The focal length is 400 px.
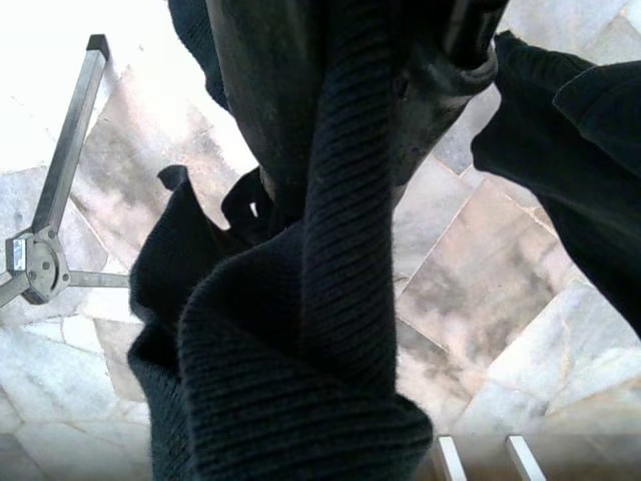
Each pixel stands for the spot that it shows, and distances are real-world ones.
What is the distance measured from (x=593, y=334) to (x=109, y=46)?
3.792 feet

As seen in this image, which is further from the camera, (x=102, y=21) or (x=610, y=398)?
(x=610, y=398)

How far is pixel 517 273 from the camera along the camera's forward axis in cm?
86.1

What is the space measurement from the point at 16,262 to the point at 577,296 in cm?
101.9

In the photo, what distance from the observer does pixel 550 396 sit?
3.397ft

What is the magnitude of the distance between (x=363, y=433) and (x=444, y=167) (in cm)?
75.0

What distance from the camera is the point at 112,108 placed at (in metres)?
0.669

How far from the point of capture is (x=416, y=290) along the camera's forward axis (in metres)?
0.884

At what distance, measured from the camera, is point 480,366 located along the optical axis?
0.985m

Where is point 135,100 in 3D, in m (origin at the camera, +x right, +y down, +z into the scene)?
(-0.308, -0.244, 0.664)

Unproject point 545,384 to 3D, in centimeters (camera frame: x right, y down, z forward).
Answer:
(58.0, 35.3, 101.4)

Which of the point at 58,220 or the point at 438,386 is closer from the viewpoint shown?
the point at 58,220

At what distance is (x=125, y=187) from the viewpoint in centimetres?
74.6

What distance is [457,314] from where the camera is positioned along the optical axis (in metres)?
0.912

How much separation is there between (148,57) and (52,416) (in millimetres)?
994

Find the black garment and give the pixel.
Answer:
[301, 332]

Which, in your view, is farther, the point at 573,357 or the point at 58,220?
the point at 573,357

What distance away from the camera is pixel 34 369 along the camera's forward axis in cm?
99.5
